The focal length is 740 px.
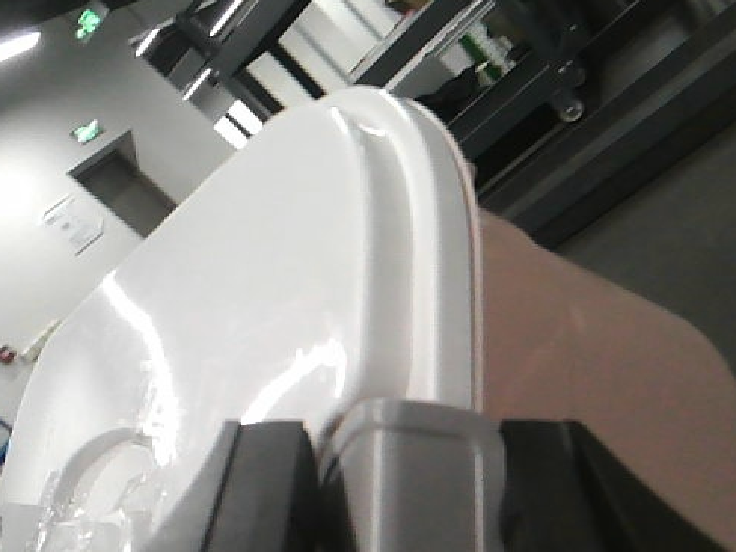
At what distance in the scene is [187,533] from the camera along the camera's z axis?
0.086m

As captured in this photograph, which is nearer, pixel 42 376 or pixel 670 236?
pixel 42 376

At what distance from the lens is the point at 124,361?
0.247 meters

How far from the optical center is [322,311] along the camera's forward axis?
0.152 m

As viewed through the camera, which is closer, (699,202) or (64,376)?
(64,376)

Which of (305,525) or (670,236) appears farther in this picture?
(670,236)

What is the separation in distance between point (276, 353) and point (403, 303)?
0.039m

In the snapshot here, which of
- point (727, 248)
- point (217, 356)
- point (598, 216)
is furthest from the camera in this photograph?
point (598, 216)

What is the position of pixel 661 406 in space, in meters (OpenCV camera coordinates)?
(0.082, 0.036, 0.209)

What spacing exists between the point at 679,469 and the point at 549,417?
77 mm

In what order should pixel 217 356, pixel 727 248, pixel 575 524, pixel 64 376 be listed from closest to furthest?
pixel 575 524 → pixel 217 356 → pixel 64 376 → pixel 727 248

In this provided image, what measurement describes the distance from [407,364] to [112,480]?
122 millimetres

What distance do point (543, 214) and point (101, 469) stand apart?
2.850 ft

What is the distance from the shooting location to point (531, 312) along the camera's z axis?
0.578 feet

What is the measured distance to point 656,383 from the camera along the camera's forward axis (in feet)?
0.692

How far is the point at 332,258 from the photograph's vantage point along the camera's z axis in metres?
0.156

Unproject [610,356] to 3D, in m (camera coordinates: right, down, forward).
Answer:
(0.063, 0.021, 0.194)

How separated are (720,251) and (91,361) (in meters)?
0.655

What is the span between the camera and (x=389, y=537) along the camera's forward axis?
9.4 centimetres

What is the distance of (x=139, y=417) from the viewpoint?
0.725 feet

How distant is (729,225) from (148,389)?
703mm

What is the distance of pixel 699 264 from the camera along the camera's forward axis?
0.759m

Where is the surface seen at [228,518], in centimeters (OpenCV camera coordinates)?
(-1.6, 2.8, 8.9)
